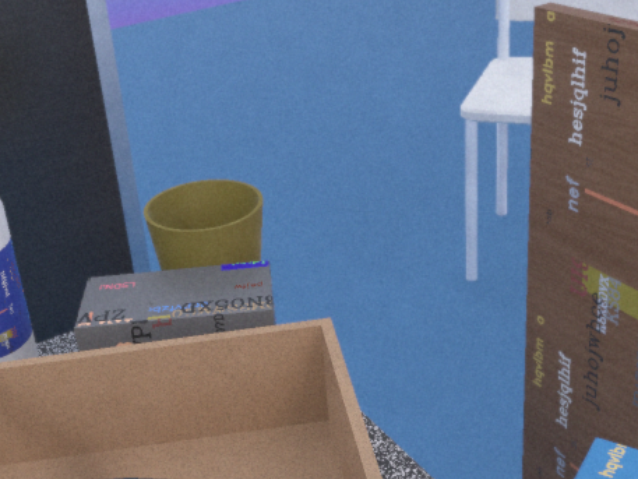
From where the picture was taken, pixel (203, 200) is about 71.5 centimetres away.
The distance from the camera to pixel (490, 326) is 223.2 centimetres.
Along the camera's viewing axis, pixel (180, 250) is 64.7 centimetres out.
